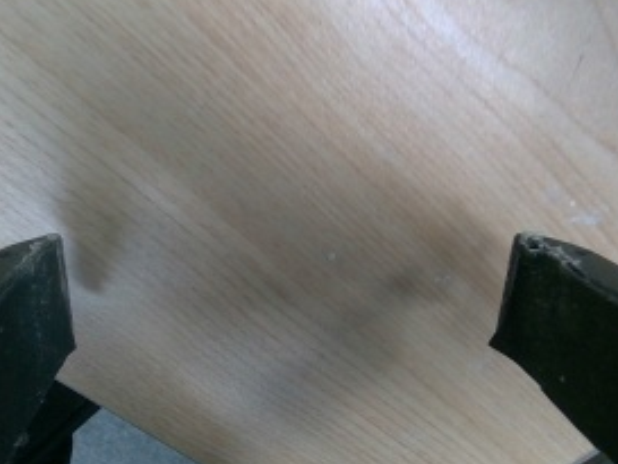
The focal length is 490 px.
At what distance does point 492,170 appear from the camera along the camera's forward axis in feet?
0.344

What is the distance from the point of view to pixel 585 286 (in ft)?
0.255

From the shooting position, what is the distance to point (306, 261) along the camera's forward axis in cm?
10.7

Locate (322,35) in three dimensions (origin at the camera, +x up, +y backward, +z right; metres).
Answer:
(0.036, -0.090, 0.002)

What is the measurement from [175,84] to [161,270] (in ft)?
0.127

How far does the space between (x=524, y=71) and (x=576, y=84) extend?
1.1 centimetres

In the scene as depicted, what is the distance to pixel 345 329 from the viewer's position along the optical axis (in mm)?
115

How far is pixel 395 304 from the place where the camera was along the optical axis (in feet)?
0.374

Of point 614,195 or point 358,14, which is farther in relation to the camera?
point 614,195

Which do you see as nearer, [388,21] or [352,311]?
[388,21]

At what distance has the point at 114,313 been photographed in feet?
0.346

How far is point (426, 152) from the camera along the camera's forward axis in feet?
0.333

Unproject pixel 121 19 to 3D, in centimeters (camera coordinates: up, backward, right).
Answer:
(3.8, -8.4, -3.3)

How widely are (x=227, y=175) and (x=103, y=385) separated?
60 millimetres

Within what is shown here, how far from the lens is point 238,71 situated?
0.091m

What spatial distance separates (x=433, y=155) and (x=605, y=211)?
0.041 m

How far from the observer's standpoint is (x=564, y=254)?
85 millimetres

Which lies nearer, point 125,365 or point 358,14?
point 358,14

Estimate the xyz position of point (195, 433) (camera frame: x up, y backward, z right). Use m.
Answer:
(-0.051, -0.120, -0.029)

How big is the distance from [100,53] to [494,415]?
12.4cm
